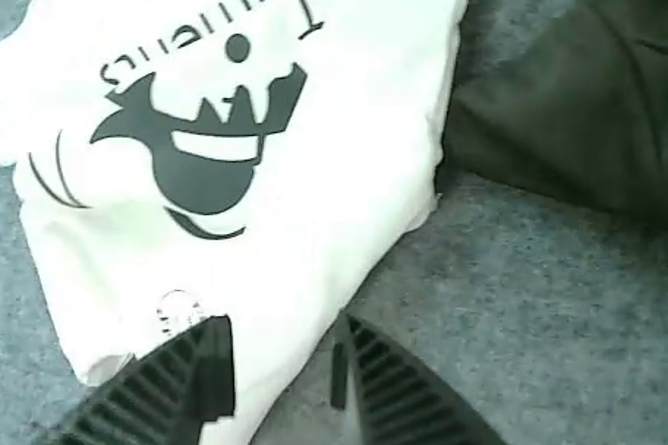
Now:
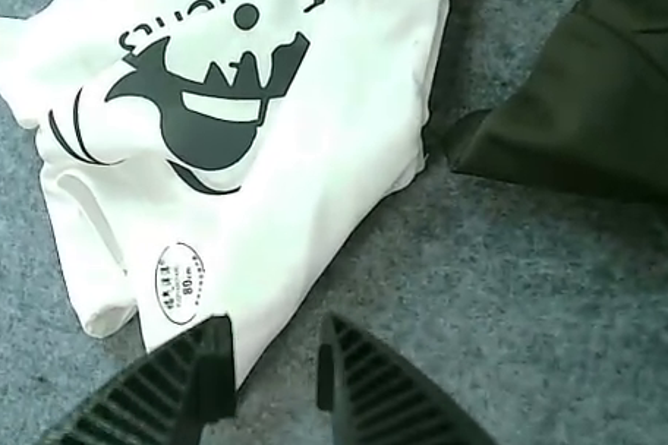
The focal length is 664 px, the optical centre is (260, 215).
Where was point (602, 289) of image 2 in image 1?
[627, 331]
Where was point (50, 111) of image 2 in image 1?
[29, 154]
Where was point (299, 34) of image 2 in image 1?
[295, 65]
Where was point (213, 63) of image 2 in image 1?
[204, 99]
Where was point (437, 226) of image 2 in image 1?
[450, 264]
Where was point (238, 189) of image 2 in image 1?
[238, 232]
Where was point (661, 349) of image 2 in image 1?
out of view
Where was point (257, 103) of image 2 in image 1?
[253, 140]
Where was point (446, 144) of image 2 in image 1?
[457, 177]
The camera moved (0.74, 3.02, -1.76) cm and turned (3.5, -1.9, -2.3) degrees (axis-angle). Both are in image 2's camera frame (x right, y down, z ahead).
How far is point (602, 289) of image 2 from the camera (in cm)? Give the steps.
Same point in image 1: (627, 331)
Lens distortion: small
Without the rotation = (627, 331) rotated by (-3.5, 1.9, 2.3) degrees = (656, 392)
Parallax in y = 392 - 289 = 103 px
Pixels from centre = 392 - 215 = 177 px
Depth = (focal length * move down - pixels from centre * move ahead) / parallax = (664 * 3.02 - 177 * (-1.76)) / 103 = (2005.28 - (-311.52)) / 103 = 2316.8 / 103 = 22.5 cm
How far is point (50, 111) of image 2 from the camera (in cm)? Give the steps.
Same point in image 1: (29, 154)
Lens distortion: small
Without the rotation = (29, 154) rotated by (-3.5, 1.9, 2.3) degrees = (56, 187)
Parallax in y = 187 - 111 = 76 px
Pixels from centre = 187 - 215 = -28 px
Depth = (focal length * move down - pixels from centre * move ahead) / parallax = (664 * 3.02 - (-28) * (-1.76)) / 76 = (2005.28 - 49.28) / 76 = 1956 / 76 = 25.7 cm
